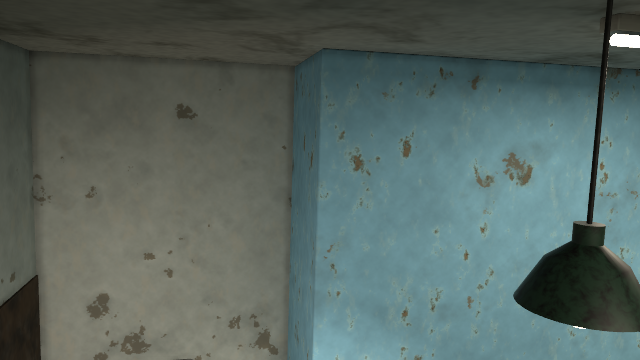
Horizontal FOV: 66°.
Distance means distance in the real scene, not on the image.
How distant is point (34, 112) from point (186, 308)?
44.61 inches

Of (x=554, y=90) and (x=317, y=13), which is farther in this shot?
(x=554, y=90)

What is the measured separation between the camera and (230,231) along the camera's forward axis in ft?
7.906

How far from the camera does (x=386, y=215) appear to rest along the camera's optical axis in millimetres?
1928

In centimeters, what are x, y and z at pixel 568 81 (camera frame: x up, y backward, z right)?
(40.8, -203.5, 103.0)

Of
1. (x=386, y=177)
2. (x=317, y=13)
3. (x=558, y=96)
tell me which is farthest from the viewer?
(x=558, y=96)

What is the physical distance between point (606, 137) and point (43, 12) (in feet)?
7.041

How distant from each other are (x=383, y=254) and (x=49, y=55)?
1677mm

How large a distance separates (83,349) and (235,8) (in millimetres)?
1883

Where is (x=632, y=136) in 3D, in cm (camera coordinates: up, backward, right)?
(18.9, -213.4, 135.9)

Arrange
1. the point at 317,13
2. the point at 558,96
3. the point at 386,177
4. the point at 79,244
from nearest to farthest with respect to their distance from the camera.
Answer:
the point at 317,13 < the point at 386,177 < the point at 558,96 < the point at 79,244

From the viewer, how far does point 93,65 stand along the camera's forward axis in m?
2.192

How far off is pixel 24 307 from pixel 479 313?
1919 millimetres

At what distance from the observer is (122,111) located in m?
2.240

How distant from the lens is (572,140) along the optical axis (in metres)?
2.071

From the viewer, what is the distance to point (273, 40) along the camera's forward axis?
1.679m

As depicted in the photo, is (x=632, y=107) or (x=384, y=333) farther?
(x=632, y=107)

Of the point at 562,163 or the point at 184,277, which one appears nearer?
the point at 562,163

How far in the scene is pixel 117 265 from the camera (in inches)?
91.06

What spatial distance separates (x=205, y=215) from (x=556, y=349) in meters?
1.716

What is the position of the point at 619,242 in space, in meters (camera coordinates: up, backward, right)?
(-0.278, -2.183, 1.333)

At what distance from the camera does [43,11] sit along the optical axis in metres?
1.333

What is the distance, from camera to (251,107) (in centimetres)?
236.3
